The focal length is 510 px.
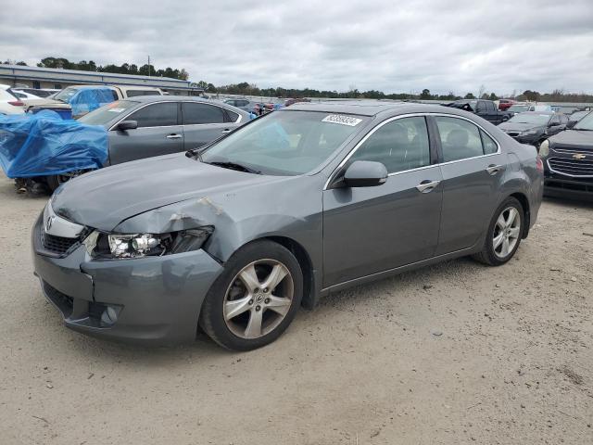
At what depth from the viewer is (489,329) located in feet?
12.6

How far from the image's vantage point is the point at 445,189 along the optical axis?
4270mm

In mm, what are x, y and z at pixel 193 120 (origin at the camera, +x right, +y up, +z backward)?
(-1754, 1738, -8633)

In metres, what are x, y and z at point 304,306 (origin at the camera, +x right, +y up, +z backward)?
(0.06, -0.60, -3.67)

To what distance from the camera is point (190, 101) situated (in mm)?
8672

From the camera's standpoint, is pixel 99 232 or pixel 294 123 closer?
pixel 99 232

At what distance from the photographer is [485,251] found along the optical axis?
4.96 meters

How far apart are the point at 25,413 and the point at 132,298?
30.7 inches

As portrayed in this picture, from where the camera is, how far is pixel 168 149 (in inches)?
325

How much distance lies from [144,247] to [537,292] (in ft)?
11.5

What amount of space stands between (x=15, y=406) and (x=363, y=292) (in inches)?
107

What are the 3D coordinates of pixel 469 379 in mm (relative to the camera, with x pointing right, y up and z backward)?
(1068, -971, -3145)

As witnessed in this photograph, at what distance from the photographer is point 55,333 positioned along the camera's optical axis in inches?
136

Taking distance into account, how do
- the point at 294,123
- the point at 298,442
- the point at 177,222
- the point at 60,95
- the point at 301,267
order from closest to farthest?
the point at 298,442 → the point at 177,222 → the point at 301,267 → the point at 294,123 → the point at 60,95

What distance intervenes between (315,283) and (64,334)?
175 centimetres

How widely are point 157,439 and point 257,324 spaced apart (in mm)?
996

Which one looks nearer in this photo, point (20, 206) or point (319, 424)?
point (319, 424)

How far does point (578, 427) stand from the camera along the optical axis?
2.72m

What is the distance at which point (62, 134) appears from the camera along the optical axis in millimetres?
7613

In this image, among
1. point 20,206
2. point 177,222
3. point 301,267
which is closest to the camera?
point 177,222

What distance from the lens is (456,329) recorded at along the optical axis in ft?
12.5

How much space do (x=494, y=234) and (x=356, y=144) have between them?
6.61ft

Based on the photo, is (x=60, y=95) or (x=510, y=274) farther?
(x=60, y=95)
